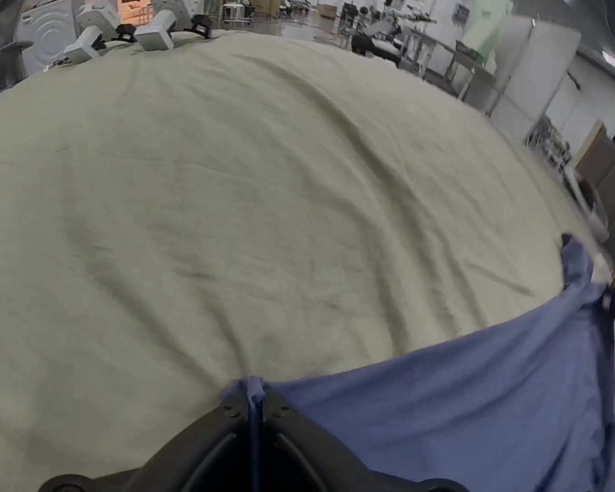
Prompt: the surface at [175, 131] or the surface at [136, 157] nearer to camera
Response: surface at [136, 157]

Prompt: distance camera the surface at [273, 121]
(Unit: cm) Roughly is fine. Just the number.
Response: 23

Prompt: Which is at less depth: the surface at [175, 147] or the surface at [125, 364]?
Response: surface at [125, 364]

Prompt: the depth at the surface at [374, 202] (cm)? Roughly is fine. Just the number.
Response: 19

Prompt: Distance of the surface at [402, 200] from the lens (cm)? Roughly is fine. Just the number.
Response: 20

Prompt: Using depth, how far is the surface at [374, 202] from the surface at [175, 147] (cm)? Roughly is fine. Just the number.
Response: 16

Prompt: Based on this photo, what's the distance between the surface at [175, 131] and the surface at [402, 200] (cm)? Roughly is fine. Just the number.
Response: 20

